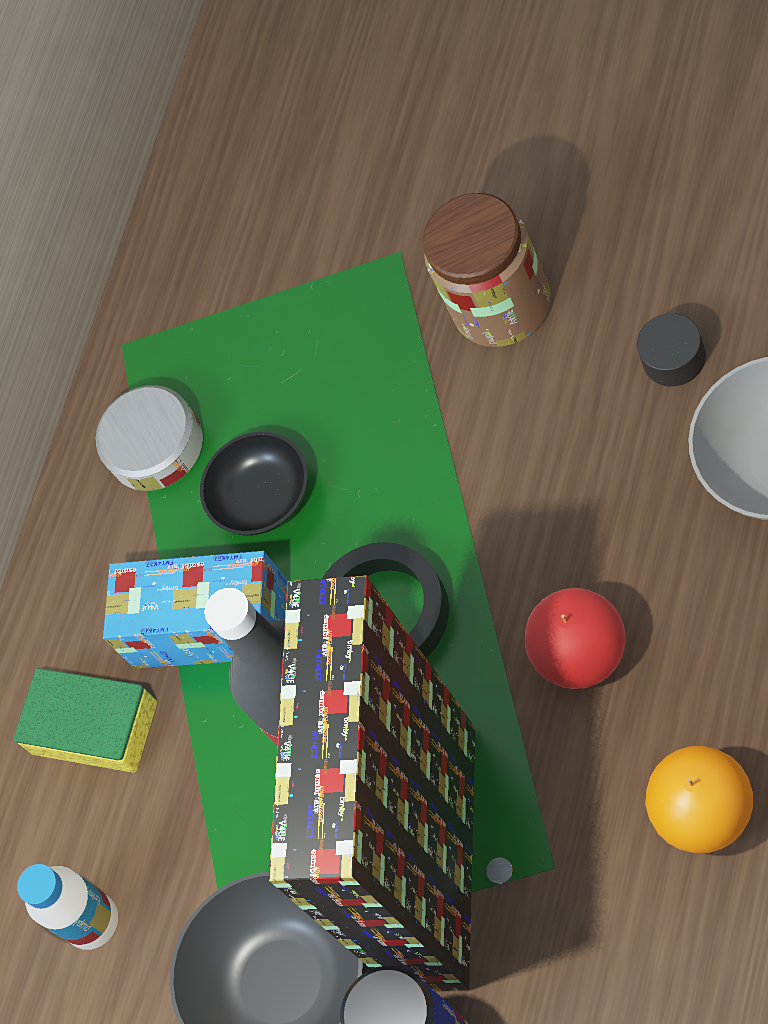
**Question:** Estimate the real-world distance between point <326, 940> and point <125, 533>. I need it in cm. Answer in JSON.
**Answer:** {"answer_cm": 40}

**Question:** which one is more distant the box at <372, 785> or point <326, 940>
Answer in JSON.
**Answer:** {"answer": "point <326, 940>"}

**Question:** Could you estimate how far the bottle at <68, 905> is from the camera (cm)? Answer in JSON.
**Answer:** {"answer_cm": 170}

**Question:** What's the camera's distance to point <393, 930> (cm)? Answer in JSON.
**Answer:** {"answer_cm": 152}

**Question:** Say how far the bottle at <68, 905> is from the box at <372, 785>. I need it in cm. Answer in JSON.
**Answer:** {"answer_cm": 34}

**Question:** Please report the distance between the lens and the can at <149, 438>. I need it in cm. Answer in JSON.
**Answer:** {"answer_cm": 190}

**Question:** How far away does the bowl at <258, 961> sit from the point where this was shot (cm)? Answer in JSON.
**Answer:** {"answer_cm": 172}

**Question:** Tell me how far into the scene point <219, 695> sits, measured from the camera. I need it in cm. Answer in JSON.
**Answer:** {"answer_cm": 182}

